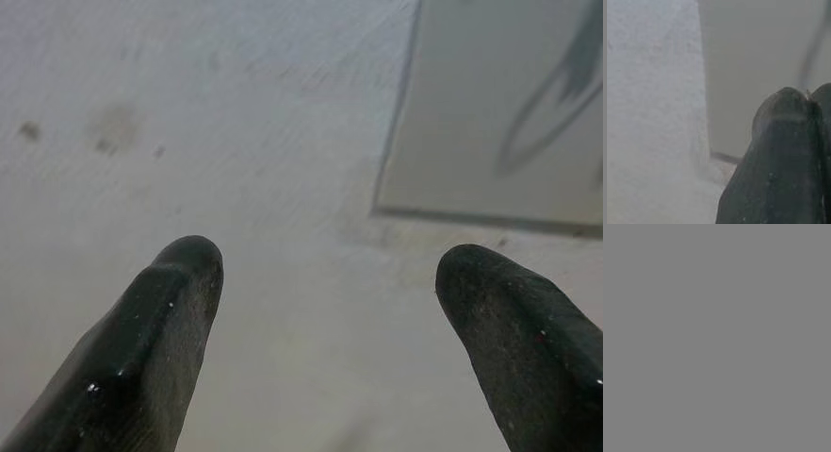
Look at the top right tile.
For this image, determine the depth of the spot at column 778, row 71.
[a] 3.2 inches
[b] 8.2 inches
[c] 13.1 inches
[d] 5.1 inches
b
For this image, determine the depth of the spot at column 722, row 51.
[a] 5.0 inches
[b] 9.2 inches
b
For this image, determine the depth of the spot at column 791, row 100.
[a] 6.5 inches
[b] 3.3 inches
b
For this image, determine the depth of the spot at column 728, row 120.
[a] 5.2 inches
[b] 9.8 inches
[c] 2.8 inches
b
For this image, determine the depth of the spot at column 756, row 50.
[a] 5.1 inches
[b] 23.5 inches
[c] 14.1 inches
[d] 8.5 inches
d
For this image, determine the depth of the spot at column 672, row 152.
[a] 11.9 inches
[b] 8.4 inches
a
